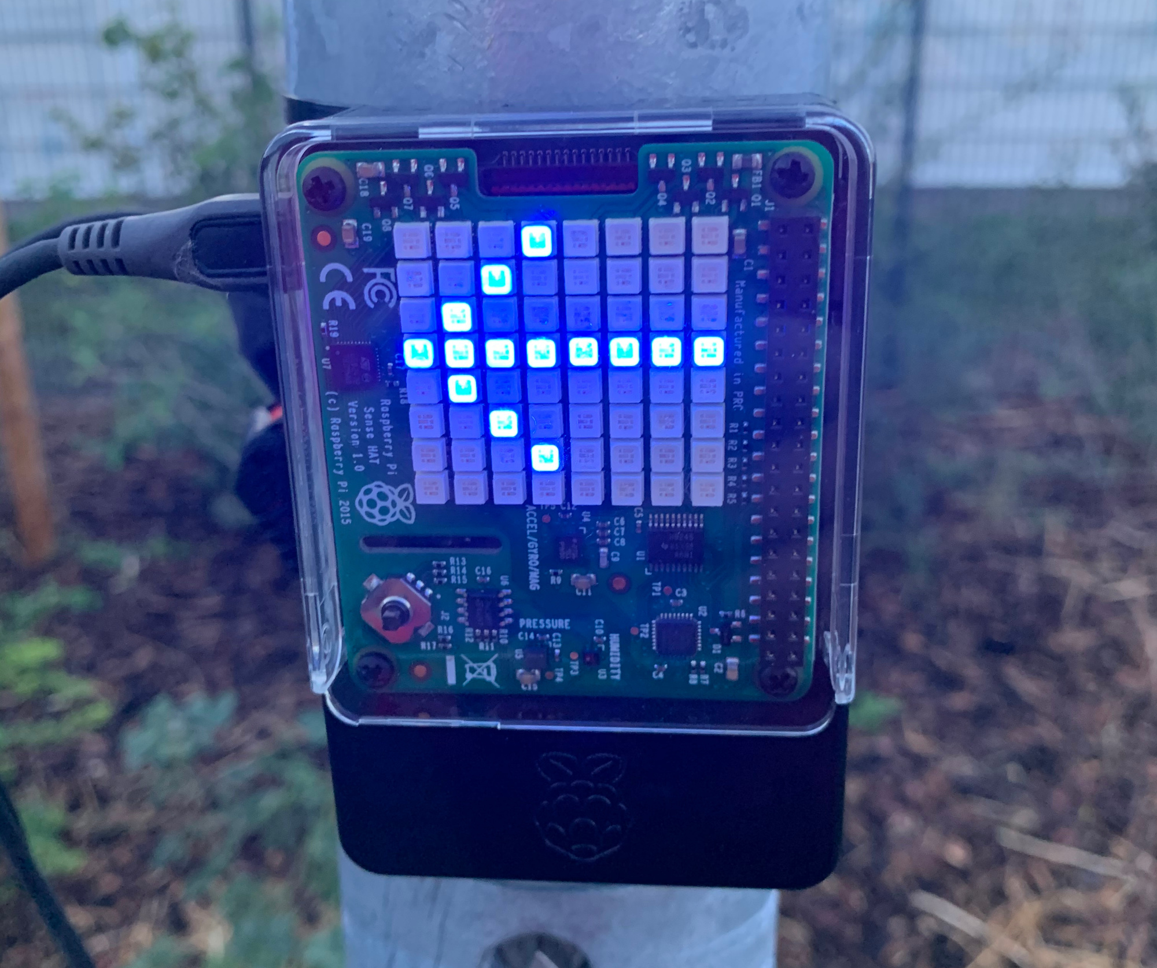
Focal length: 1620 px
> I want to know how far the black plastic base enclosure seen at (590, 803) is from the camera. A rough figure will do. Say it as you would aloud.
twenty centimetres
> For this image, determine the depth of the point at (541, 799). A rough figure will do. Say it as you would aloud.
twenty centimetres
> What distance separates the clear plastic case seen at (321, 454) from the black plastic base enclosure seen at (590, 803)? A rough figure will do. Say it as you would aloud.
five centimetres
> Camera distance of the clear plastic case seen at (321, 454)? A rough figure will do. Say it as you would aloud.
twenty centimetres
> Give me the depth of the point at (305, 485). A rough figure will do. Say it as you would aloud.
twenty centimetres
